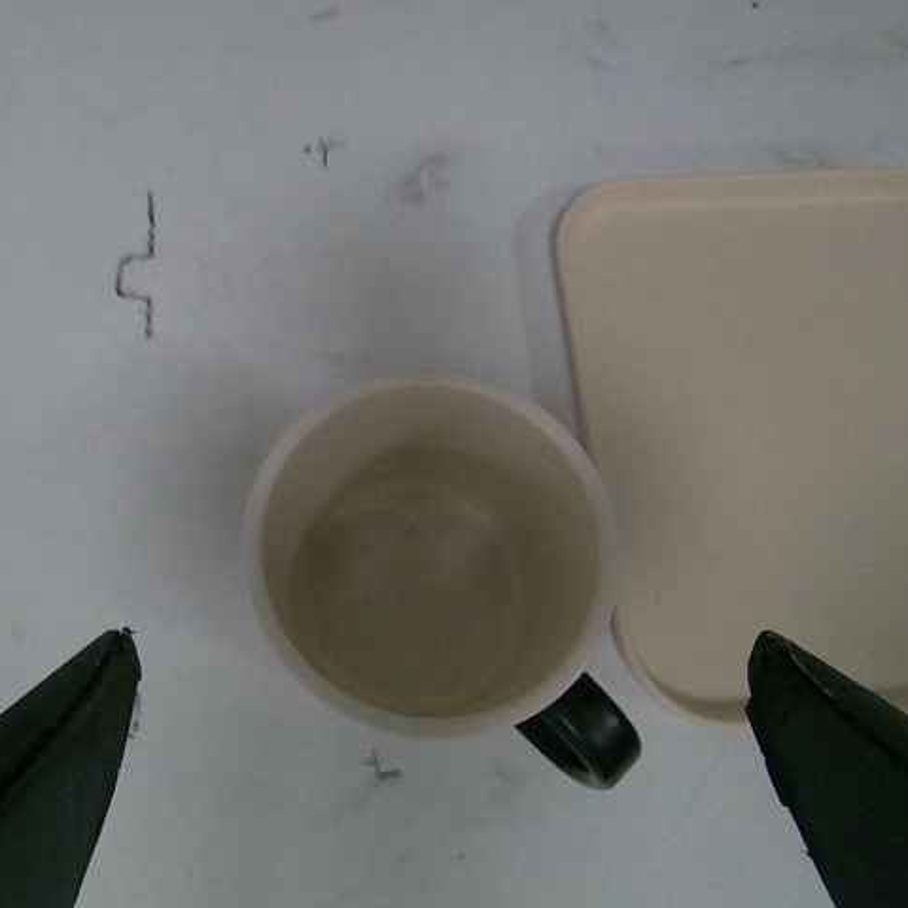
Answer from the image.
What advance is still needed to bring the fingertips level with the mug?
=> The mug is 146 mm ahead.
Please give the three-axis offset from the jaws to the handle.
=> 50 mm to the right, 89 mm down and 58 mm forward.
Which way should I jog the tool to line it up with the beige plate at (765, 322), left or right?
=> Pretty sure it's right.
Compute the lateral displacement of the mug from the center of the fingertips.
=> Estimate: 18 mm to the right.
How far must you still advance to be level with the beige plate?
=> About 223 mm.
